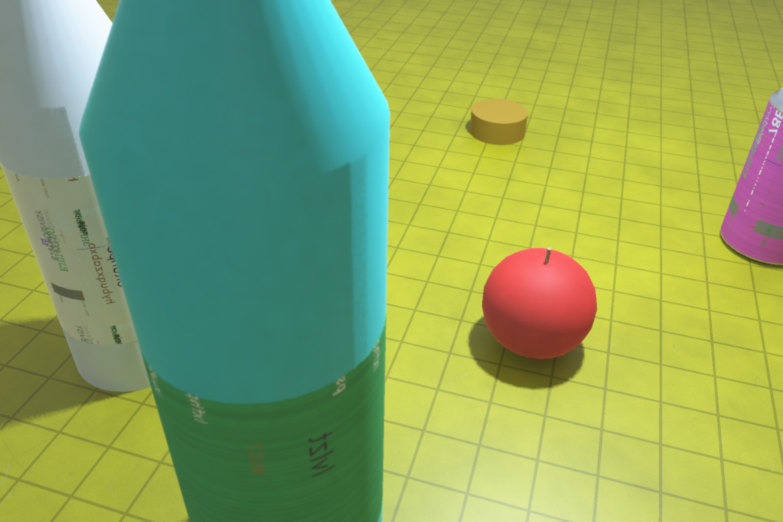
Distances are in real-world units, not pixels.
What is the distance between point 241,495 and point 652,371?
29.4cm

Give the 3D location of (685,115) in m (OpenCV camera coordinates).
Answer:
(0.314, -0.155, 0.736)

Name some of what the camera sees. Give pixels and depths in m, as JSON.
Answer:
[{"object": "cylinder", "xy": [498, 121], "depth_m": 0.664}]

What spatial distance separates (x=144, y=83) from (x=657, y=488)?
13.13 inches

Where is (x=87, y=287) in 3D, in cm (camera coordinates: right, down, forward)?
(-16.2, 1.4, 36.8)

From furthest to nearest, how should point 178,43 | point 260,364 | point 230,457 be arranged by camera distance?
point 230,457 > point 260,364 > point 178,43

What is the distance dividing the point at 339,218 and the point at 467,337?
0.949ft

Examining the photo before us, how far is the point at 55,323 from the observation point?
46.5cm

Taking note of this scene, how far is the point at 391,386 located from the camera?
0.426 metres

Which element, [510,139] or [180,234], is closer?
[180,234]

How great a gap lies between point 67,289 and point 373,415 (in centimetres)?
20.7

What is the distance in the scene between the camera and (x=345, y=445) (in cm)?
24.6

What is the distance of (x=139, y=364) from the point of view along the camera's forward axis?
16.09 inches

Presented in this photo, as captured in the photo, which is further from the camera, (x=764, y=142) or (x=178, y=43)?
(x=764, y=142)

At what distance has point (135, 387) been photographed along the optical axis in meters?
0.418

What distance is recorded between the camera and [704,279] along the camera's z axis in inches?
20.30

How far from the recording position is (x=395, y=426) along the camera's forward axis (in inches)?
15.83

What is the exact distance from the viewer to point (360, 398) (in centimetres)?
24.0
